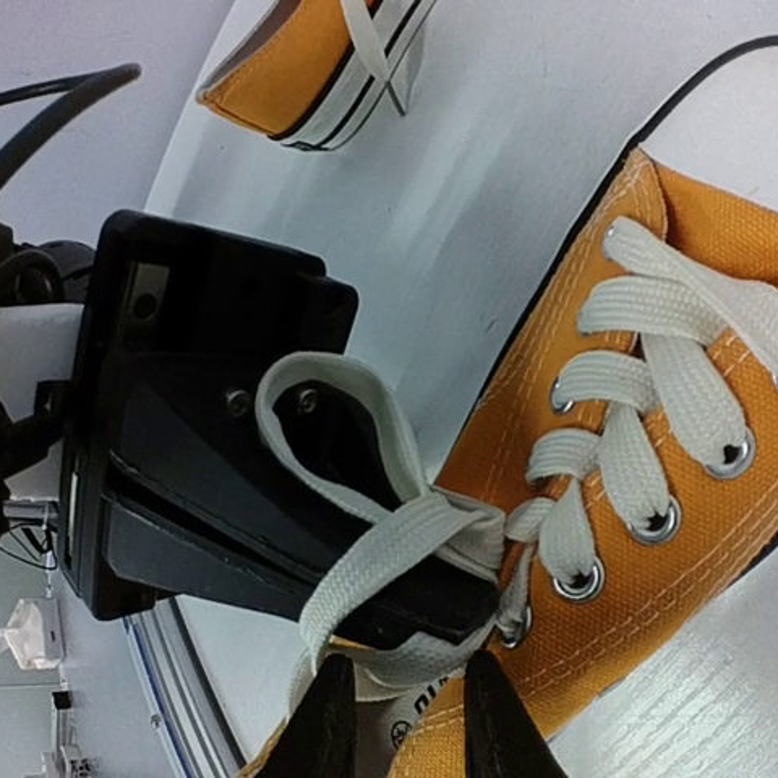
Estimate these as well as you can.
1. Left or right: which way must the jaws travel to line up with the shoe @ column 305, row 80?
left
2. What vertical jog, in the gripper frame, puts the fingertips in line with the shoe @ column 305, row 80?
11.4 cm up
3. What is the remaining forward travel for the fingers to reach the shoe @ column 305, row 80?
20.2 cm
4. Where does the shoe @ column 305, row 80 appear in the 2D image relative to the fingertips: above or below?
above
